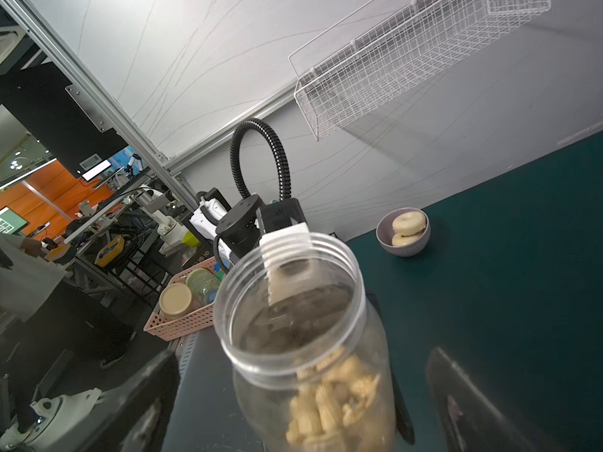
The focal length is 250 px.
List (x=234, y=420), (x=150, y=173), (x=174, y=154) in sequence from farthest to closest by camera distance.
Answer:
(x=150, y=173) > (x=174, y=154) > (x=234, y=420)

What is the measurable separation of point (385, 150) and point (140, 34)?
1.898 feet

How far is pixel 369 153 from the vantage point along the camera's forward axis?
63.5 cm

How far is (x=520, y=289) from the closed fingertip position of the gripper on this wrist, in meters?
0.505

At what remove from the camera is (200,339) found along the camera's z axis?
2.389ft

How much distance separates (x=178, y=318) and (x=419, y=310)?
624 millimetres

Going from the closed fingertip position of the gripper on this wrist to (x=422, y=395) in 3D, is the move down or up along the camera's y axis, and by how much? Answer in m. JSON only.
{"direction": "down", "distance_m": 0.196}

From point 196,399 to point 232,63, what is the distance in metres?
0.700

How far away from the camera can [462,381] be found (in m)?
0.079

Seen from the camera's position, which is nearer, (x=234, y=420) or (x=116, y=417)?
(x=116, y=417)

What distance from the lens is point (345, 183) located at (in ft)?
2.244

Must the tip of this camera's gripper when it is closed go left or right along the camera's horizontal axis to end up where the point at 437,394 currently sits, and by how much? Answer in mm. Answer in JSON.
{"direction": "right", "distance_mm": 48}

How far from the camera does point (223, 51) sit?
1.673ft

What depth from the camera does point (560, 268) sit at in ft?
1.395

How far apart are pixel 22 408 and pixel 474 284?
1140 millimetres

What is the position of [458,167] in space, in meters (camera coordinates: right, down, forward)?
(0.398, -0.141, 0.644)

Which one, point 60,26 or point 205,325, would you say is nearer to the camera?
point 60,26

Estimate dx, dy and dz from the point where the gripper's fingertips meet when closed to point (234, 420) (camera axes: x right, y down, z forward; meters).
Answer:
(-0.133, 0.311, 0.414)

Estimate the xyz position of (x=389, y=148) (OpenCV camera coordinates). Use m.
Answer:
(0.218, -0.180, 0.627)

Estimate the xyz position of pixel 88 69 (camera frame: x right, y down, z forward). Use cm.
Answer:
(-45.8, -31.4, 53.3)

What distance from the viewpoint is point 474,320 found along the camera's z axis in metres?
0.437

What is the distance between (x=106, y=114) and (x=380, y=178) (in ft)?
2.186

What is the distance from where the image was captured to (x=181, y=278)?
885 mm

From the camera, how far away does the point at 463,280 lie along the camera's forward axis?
49.2cm

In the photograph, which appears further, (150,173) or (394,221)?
(150,173)

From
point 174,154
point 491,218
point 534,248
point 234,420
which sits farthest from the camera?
point 174,154

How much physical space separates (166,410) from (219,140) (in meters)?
0.587
